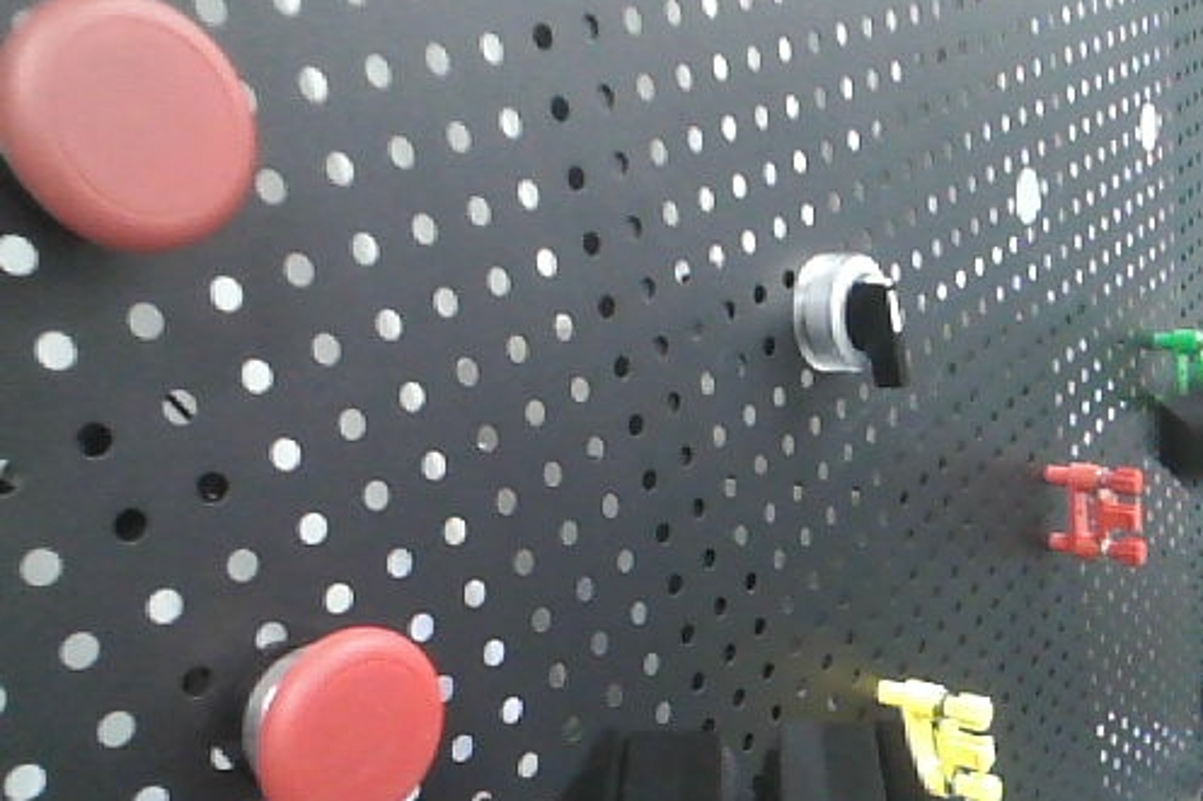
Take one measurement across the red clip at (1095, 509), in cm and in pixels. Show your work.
True size ≈ 4.4 cm
Edges: (1093, 464), (1099, 558)
Size in the image = √((1099 − 1093)² + (558 − 464)²) = 94 px
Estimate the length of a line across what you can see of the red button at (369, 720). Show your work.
True size ≈ 3.9 cm
Edges: (258, 776), (436, 687)
Size in the image = √((436 − 258)² + (776 − 687)²) = 199 px
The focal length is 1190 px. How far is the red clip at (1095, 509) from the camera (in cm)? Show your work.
Depth = focal length × true size ÷ size in the image = 1190 × 4.4 ÷ 94 = 55.7 cm
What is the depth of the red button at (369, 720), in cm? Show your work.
Depth = focal length × true size ÷ size in the image = 1190 × 3.9 ÷ 199 = 23.3 cm
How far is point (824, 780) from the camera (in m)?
0.097
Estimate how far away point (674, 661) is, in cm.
33.4
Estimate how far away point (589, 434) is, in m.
0.298
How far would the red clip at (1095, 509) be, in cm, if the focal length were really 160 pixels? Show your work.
Depth = focal length × true size ÷ size in the image = 160 × 4.4 ÷ 94 = 7.5 cm
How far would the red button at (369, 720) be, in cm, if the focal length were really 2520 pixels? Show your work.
Depth = focal length × true size ÷ size in the image = 2520 × 3.9 ÷ 199 = 49.4 cm
